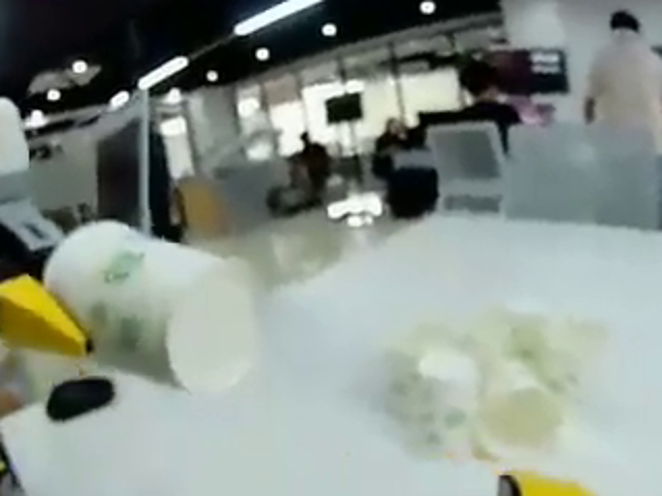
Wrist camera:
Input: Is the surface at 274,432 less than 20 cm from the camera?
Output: no
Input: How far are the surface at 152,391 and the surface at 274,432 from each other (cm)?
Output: about 19.9 cm
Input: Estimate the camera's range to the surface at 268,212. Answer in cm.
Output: about 566.2 cm
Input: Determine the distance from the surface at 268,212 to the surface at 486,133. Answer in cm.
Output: about 389.8 cm
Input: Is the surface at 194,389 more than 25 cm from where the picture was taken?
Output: no
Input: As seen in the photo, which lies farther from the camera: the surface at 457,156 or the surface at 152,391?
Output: the surface at 457,156
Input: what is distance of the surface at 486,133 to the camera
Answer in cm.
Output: about 211.0 cm
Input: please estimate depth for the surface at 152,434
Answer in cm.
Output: about 41.9 cm
